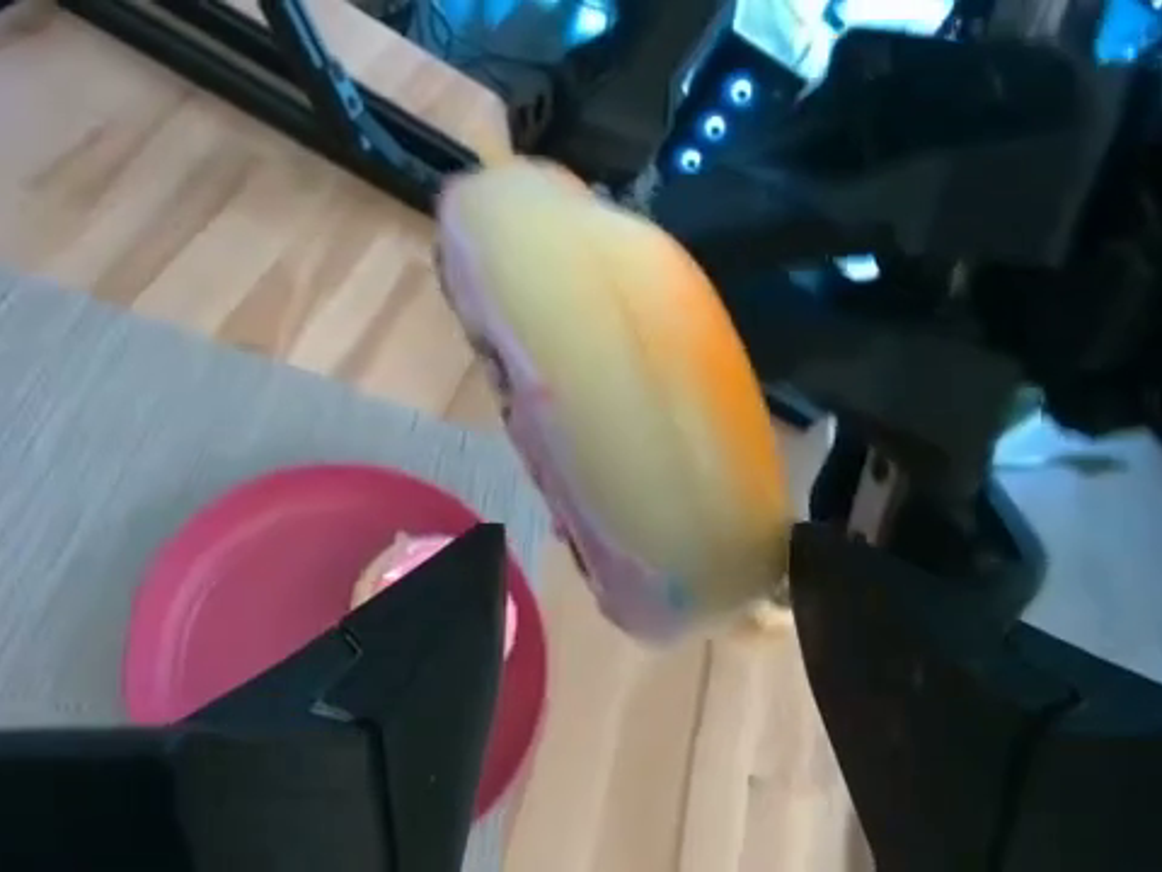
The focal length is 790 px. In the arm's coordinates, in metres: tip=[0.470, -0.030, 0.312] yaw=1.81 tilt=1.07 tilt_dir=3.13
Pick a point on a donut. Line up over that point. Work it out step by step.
Donut: at (608, 364)
Going straight down, the gripper lands at: (666, 566)
Error right in the image ≈ -0.016 m
Error up in the image ≈ 0.017 m
Image right, in the arm's axes = (cos(yaw), sin(yaw)) = (cos(1.81), sin(1.81)) = (-0.237, 0.972)
Image up, in the arm's axes = (-sin(yaw), cos(yaw)) = (-0.972, -0.237)
Move = error right × image right + error up × image up = -0.016 × (-0.237, 0.972) + 0.017 × (-0.972, -0.237) = (-0.013, -0.020) m
Goal = tip + move = (0.470, -0.030) + (-0.013, -0.020) = (0.457, -0.050) m
Distance to move = √((-0.013)² + (-0.020)²) = 0.024 m
Lined up to begin with (within 0.02 m)? 0.024 ≥ 0.02, so no
